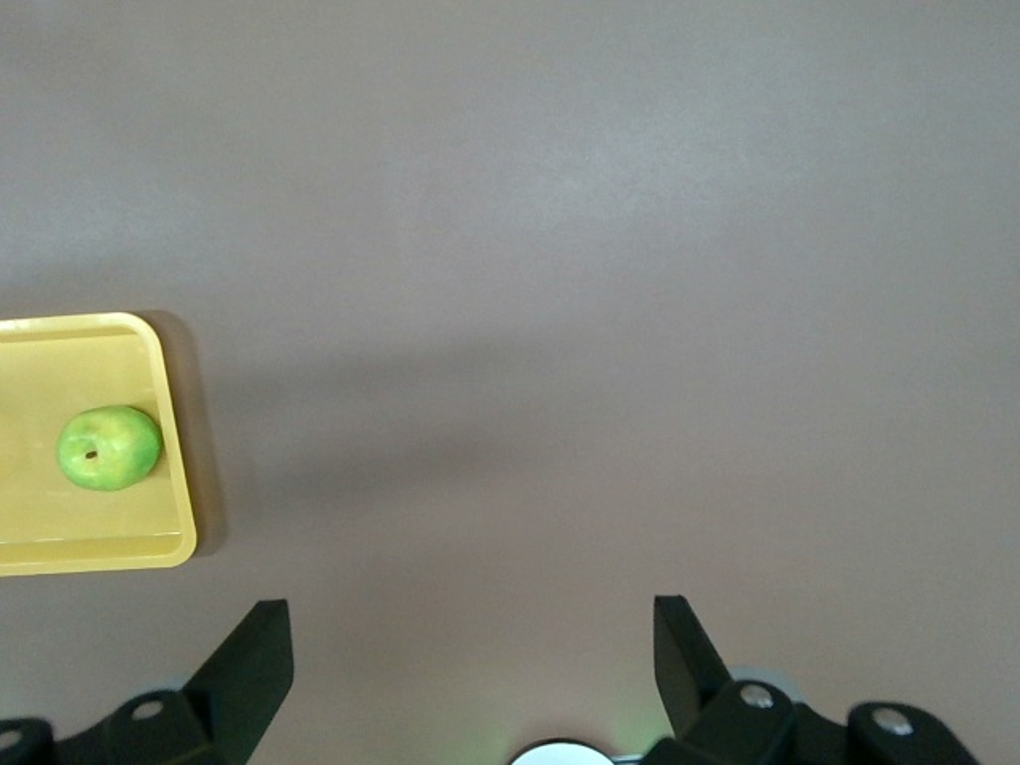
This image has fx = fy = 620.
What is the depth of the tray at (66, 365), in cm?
64.9
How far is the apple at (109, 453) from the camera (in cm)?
59.0
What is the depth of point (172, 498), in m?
0.64
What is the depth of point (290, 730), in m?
0.71
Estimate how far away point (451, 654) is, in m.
0.68
